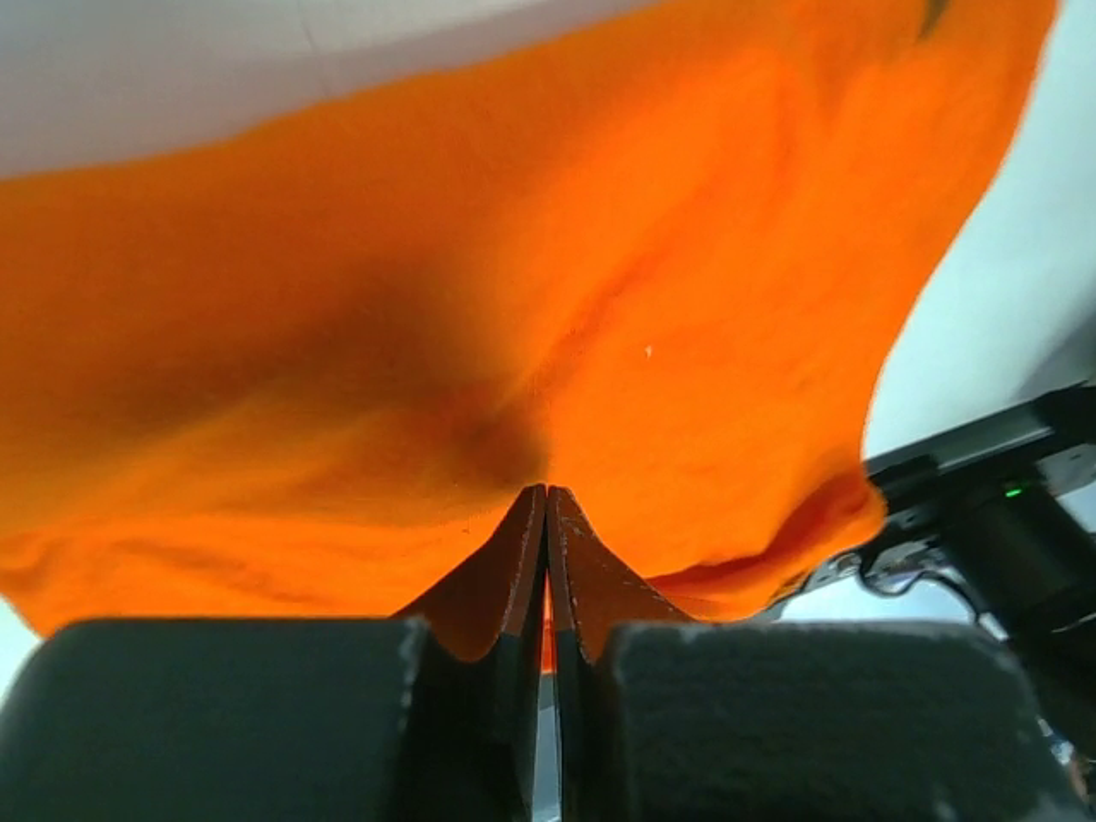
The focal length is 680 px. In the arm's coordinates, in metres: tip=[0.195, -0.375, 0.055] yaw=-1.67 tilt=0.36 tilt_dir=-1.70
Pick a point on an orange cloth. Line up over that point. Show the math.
Orange cloth: at (613, 261)
Spot straight below the gripper: (506, 446)
Offset right in the picture ≈ 0.027 m
Offset up in the picture ≈ 0.042 m
Picture right, in the arm's axes = (cos(yaw), sin(yaw)) = (cos(-1.67), sin(-1.67)) = (-0.099, -0.995)
Picture up, in the arm's axes = (-sin(yaw), cos(yaw)) = (0.995, -0.099)
Move = offset right × picture right + offset up × picture up = 0.027 × (-0.099, -0.995) + 0.042 × (0.995, -0.099) = (0.039, -0.031) m
Goal = tip + move = (0.195, -0.375) + (0.039, -0.031) = (0.234, -0.406) m
Length of the move = √(0.039² + (-0.031)²) = 0.050 m
Lined up before moving (within 0.02 m)? 0.050 ≥ 0.02, so no
